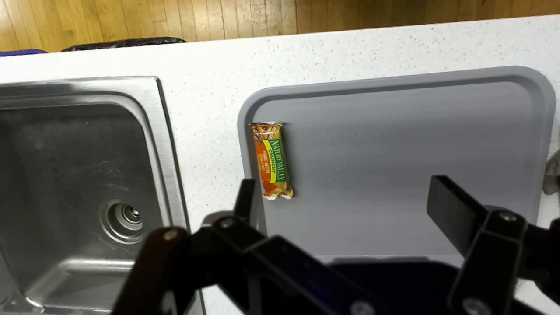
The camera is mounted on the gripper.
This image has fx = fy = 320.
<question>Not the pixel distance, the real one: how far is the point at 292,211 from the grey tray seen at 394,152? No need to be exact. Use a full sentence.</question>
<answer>The 3D distance between the point at 292,211 and the grey tray seen at 394,152 comes to 18 cm.</answer>
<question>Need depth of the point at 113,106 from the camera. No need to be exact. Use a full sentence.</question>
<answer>The distance between the lens and the point at 113,106 is 51 cm.</answer>
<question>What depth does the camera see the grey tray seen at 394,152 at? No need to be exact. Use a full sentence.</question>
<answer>The grey tray seen at 394,152 is at a depth of 46 cm.</answer>
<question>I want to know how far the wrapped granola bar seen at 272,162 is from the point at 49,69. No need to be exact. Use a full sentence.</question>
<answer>From the wrapped granola bar seen at 272,162 to the point at 49,69 it is 38 cm.</answer>
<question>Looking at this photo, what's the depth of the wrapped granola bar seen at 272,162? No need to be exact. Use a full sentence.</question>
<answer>Along the camera's viewing axis, the wrapped granola bar seen at 272,162 is 46 cm out.</answer>
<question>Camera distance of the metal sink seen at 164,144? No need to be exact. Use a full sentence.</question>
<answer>The camera sees the metal sink seen at 164,144 at a depth of 51 cm.</answer>
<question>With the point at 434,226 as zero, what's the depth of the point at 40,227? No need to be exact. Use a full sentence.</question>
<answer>The camera's distance to the point at 40,227 is greater than its distance to the point at 434,226 by 25 cm.</answer>
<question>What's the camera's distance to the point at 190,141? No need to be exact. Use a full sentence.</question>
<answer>From where the picture was taken, the point at 190,141 is about 50 cm away.</answer>
